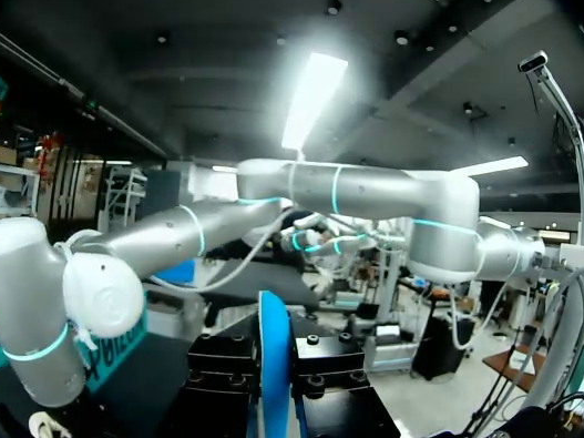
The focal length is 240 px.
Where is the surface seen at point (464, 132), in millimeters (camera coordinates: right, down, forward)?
(2734, -1387, 2757)

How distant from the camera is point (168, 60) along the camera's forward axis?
234.2cm

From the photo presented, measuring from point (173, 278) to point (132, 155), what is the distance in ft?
16.407

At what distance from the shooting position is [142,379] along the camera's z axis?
0.394m

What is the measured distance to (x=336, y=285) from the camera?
12.163 ft

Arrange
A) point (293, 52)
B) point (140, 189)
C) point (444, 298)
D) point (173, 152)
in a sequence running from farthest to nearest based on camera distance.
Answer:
point (173, 152) → point (140, 189) → point (293, 52) → point (444, 298)

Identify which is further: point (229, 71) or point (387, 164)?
point (387, 164)

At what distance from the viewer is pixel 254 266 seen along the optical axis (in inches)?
86.71

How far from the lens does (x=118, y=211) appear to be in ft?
11.449

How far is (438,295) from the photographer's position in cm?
181.7

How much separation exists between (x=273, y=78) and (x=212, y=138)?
3822mm

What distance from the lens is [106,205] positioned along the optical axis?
3.376 m

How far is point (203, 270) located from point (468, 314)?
249.0cm

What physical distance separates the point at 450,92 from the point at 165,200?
3.578m

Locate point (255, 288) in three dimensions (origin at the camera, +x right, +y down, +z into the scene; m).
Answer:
(-0.237, 0.458, 1.477)

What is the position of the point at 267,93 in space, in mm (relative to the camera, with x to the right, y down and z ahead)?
(-384, -2162, 3611)

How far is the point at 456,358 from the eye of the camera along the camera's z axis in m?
1.555

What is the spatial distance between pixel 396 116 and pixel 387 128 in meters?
0.448

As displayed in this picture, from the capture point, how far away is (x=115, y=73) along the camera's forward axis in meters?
2.253

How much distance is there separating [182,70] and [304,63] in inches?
64.32

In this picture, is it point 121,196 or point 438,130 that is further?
point 121,196

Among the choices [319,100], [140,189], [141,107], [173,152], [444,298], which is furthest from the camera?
[173,152]

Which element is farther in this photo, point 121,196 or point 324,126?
point 324,126
